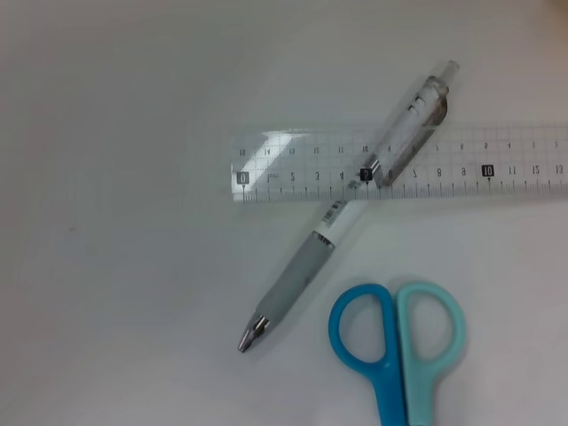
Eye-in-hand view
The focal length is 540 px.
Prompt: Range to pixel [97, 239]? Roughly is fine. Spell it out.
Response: Twenty-three centimetres

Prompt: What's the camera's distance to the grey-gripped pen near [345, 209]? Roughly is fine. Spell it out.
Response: Twenty-two centimetres

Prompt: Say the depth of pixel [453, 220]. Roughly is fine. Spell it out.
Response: Twenty-two centimetres

